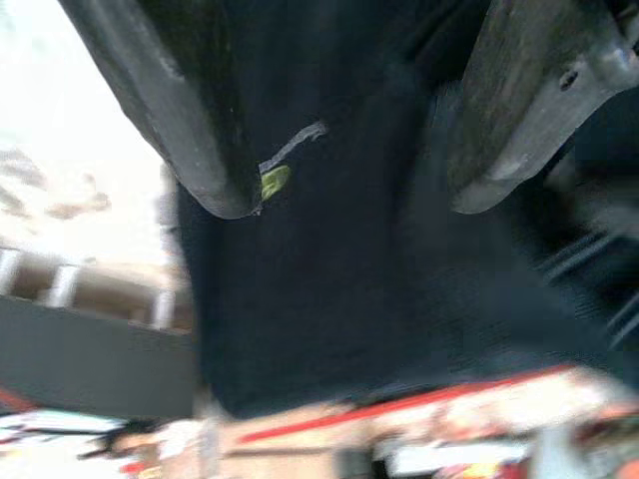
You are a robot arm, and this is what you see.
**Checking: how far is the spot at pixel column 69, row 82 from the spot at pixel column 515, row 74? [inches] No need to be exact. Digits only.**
41

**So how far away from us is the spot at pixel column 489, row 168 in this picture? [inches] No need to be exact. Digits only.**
3

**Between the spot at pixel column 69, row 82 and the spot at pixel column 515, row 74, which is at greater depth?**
spot at pixel column 69, row 82

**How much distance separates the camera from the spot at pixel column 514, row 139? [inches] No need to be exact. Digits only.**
3

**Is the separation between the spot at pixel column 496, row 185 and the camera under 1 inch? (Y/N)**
N.

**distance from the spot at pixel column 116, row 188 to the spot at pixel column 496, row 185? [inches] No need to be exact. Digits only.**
47

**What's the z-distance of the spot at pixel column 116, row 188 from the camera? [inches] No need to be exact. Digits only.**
44

